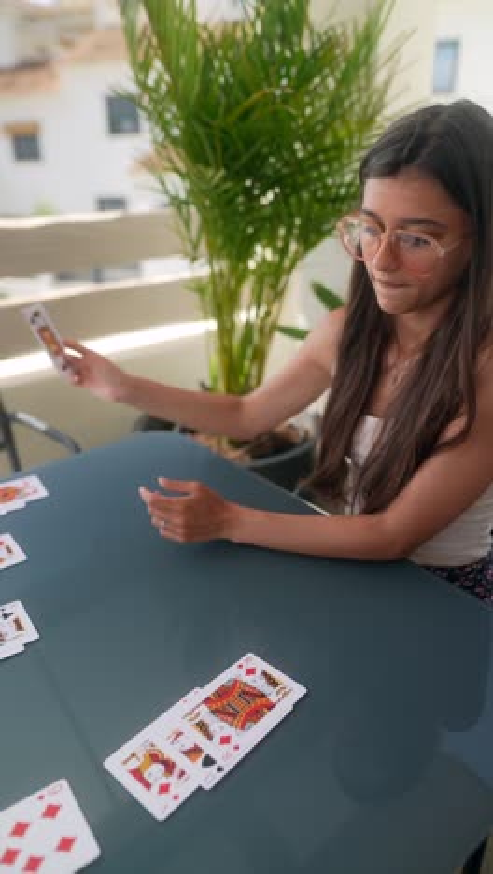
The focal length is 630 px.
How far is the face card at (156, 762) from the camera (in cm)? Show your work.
Endpoints: (105, 768), (177, 711)
Real size: about 9.4 cm
Size in the image = sqrt((177 - 105)^2 + (768 - 711)^2) = 92 px
Depth = focal length * real size / size in the image = 630 * 9.4 / 92 = 64.4 cm
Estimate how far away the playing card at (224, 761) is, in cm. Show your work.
Endpoints: (205, 790), (273, 724)
Real size: about 10.1 cm
Size in the image = sqrt((273 - 205)^2 + (790 - 724)^2) = 95 px
Depth = focal length * real size / size in the image = 630 * 10.1 / 95 = 67.0 cm
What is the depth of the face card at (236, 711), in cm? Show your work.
Endpoints: (199, 745), (279, 670)
Real size: about 12.5 cm
Size in the image = sqrt((279 - 199)^2 + (745 - 670)^2) = 110 px
Depth = focal length * real size / size in the image = 630 * 12.5 / 110 = 71.6 cm
